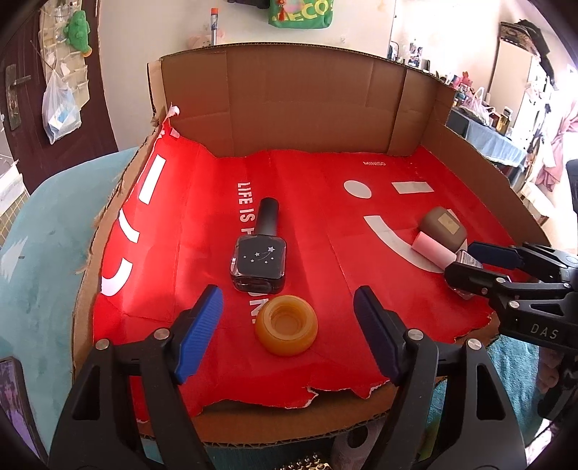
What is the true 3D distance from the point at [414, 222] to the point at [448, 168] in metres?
Roughly 0.131 meters in a straight line.
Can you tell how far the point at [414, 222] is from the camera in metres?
Roughly 0.202 meters from the viewpoint.
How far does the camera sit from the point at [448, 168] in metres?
0.244 meters or so.
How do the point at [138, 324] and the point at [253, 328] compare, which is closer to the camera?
It's the point at [138, 324].
